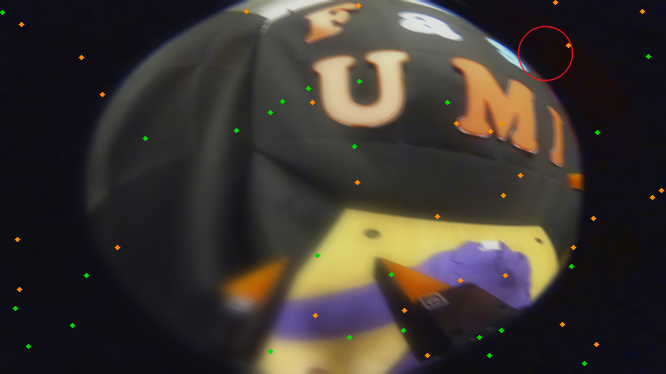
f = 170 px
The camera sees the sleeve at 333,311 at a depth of 278 mm.
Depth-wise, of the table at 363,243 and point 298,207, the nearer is the table at 363,243.
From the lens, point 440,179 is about 509 mm away.
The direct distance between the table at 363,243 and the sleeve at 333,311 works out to 287 mm.
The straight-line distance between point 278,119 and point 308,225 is 593 mm.
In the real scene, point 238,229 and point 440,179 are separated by 875 mm, point to point.
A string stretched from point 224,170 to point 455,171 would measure 870 mm.
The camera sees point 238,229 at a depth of 668 mm.
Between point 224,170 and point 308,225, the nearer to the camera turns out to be point 224,170.
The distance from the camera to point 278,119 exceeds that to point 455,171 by 179 mm.
